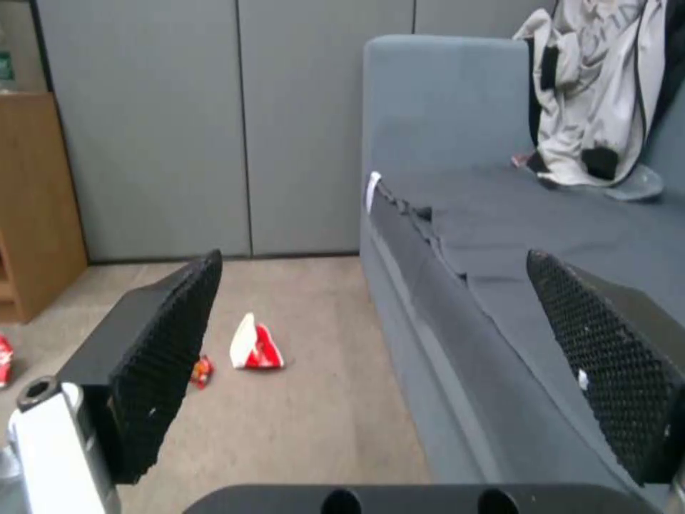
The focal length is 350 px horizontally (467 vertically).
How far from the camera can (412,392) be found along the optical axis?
2.249 feet

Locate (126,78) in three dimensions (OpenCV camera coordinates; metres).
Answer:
(-0.662, -0.416, 1.057)

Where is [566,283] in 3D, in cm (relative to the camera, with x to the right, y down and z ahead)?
(6.6, 0.5, 10.3)

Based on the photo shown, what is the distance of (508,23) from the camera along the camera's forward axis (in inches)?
45.27

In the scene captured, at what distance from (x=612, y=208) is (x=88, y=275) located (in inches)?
58.05

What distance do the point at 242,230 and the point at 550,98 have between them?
1046 millimetres

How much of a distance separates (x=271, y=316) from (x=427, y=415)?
543mm

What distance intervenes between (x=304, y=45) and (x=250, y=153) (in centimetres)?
31.5

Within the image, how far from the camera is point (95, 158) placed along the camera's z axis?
1110 mm

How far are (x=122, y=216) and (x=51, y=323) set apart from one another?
1.117 ft

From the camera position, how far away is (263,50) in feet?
3.575

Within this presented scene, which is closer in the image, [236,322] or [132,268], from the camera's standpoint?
[236,322]

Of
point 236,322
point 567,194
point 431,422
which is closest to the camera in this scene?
point 431,422

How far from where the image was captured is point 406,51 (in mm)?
1050

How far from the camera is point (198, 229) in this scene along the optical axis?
48.78 inches

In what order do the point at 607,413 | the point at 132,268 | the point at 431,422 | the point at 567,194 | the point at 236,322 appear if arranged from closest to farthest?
the point at 607,413, the point at 431,422, the point at 567,194, the point at 236,322, the point at 132,268

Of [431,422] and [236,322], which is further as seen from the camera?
[236,322]

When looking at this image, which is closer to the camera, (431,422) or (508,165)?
(431,422)

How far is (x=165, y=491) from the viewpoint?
22.79 inches

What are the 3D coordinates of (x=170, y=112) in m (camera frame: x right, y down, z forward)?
(-0.552, -0.353, 1.105)

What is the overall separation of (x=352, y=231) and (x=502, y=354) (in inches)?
38.78

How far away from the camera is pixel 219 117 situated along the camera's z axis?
1.132m

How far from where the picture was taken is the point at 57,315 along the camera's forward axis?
972 millimetres
